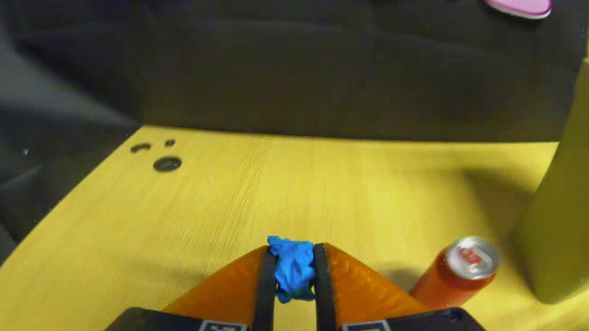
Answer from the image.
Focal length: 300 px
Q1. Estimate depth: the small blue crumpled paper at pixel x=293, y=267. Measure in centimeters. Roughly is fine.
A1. The camera is 13 cm from the small blue crumpled paper at pixel x=293, y=267.

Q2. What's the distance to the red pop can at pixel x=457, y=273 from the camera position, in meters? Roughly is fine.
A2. Estimated at 0.20 m.

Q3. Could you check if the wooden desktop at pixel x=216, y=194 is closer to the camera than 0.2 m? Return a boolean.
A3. false

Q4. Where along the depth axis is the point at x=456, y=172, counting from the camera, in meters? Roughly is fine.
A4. About 0.49 m from the camera.

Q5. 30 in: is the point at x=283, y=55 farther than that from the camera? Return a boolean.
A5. false

